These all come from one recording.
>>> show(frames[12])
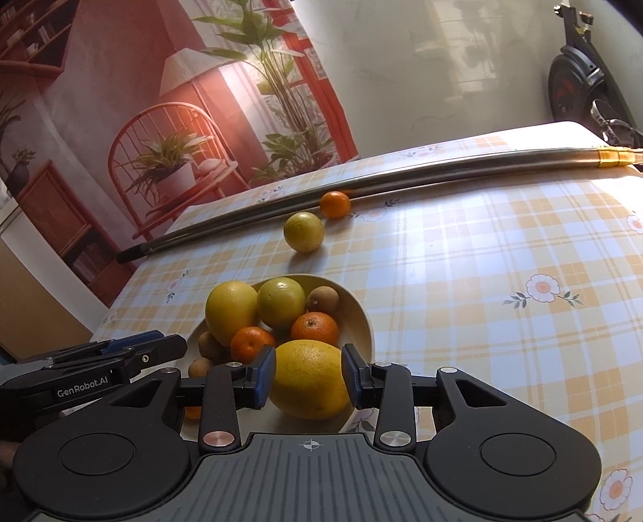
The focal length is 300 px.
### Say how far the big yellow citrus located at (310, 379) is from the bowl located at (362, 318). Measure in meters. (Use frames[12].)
The Euclidean distance from the big yellow citrus located at (310, 379) to the bowl located at (362, 318) measures 0.072 meters.

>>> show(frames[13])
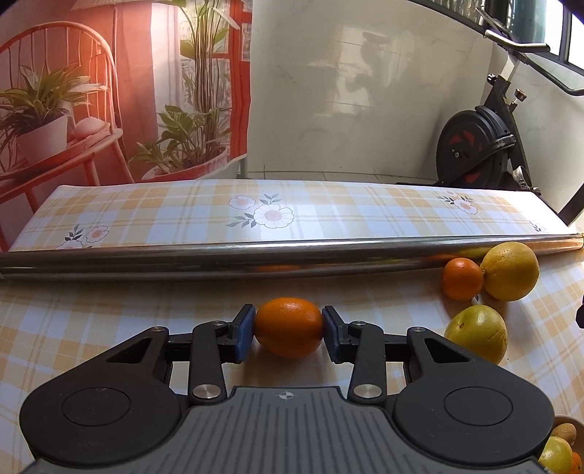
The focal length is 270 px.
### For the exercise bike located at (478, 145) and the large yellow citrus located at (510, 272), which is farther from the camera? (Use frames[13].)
Between the exercise bike located at (478, 145) and the large yellow citrus located at (510, 272), the one lying at greater depth is the exercise bike.

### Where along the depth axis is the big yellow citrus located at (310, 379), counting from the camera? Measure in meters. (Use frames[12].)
Measured from the camera, the big yellow citrus located at (310, 379) is 0.173 meters away.

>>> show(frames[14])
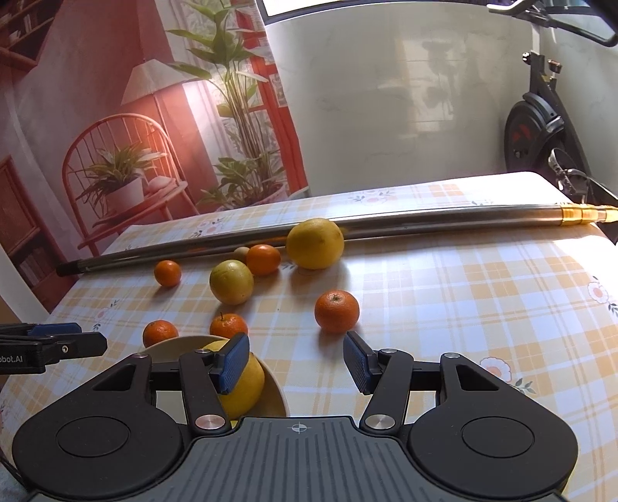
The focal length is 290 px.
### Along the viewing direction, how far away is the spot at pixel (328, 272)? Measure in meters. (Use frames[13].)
The spot at pixel (328, 272) appears at a camera distance of 0.197 meters.

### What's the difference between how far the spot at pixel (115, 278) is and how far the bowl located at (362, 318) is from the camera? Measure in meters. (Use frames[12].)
With the bowl located at (362, 318) set to zero depth, the spot at pixel (115, 278) sits at 0.736 meters.

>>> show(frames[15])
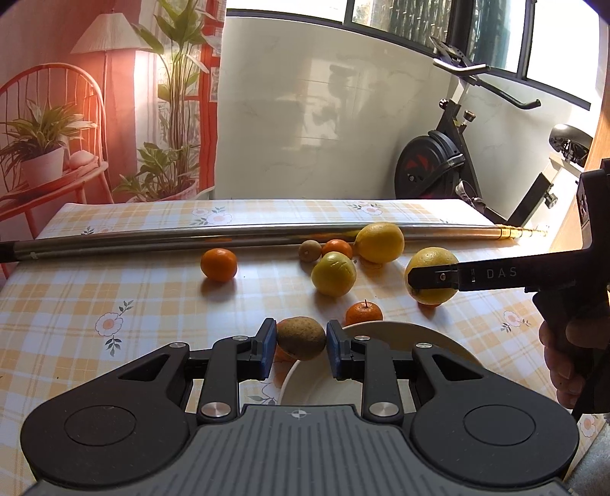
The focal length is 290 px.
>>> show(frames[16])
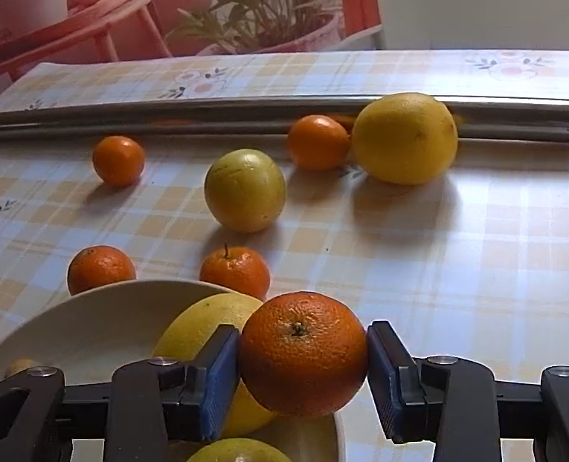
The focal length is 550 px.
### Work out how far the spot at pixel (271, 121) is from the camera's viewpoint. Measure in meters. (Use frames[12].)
By my estimate, the spot at pixel (271, 121) is 0.994 meters from the camera.

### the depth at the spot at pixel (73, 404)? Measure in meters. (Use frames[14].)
The camera sees the spot at pixel (73, 404) at a depth of 0.050 meters.

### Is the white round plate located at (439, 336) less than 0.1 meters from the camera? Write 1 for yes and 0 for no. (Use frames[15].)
0

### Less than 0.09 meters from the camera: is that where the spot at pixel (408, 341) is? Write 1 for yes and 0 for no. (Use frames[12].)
0

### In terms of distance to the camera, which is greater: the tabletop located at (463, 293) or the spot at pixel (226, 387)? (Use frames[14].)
Of the pair the tabletop located at (463, 293) and the spot at pixel (226, 387), the one farther out is the tabletop located at (463, 293).

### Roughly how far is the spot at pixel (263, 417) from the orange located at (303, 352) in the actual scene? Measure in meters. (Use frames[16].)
From the spot at pixel (263, 417) to the orange located at (303, 352) it is 0.089 meters.

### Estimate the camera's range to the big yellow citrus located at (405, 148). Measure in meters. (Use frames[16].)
Measured from the camera, the big yellow citrus located at (405, 148) is 0.297 meters away.

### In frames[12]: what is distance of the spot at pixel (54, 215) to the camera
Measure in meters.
In camera coordinates, the spot at pixel (54, 215) has a depth of 0.741 meters.

